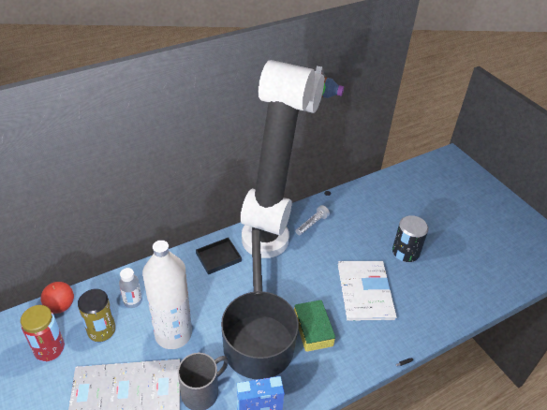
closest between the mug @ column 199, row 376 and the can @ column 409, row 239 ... the mug
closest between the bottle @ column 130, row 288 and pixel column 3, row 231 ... the bottle @ column 130, row 288
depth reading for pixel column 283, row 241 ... 149cm
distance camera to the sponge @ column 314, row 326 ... 131cm
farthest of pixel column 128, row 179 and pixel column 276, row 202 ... pixel column 128, row 179
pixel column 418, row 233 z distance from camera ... 143cm
